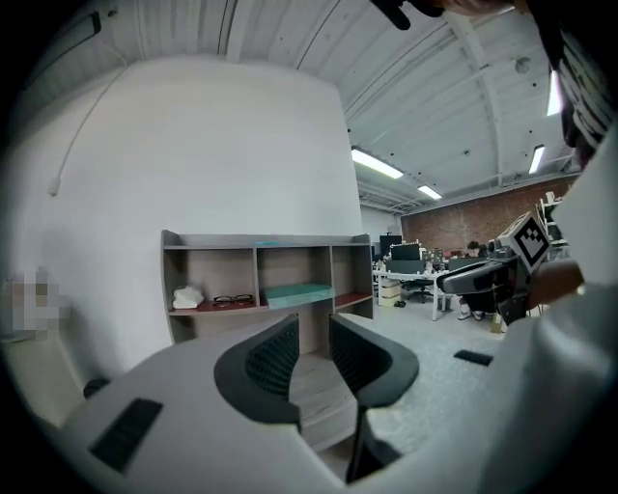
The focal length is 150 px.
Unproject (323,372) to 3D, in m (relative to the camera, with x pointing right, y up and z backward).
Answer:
(0.049, -0.547, -0.502)

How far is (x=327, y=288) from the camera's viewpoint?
0.555 m

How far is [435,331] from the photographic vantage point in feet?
5.059

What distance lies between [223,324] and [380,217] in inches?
202.51

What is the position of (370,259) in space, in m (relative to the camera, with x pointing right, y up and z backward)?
(0.305, -0.073, -0.722)

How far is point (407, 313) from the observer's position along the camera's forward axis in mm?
2334

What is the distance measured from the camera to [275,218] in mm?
646

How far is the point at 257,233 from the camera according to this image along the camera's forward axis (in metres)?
0.606

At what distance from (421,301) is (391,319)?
3.978 ft

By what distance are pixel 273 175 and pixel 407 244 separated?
8.816 ft

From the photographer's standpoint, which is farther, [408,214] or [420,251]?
[408,214]

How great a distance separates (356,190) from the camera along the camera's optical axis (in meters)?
0.905

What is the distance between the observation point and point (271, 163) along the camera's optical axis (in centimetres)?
65.5

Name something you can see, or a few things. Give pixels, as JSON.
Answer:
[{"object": "book", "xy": [299, 289]}]

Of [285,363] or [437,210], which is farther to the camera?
[437,210]

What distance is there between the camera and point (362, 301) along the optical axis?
76.2 cm

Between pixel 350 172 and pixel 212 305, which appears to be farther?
pixel 350 172

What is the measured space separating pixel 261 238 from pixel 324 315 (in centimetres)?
45.7
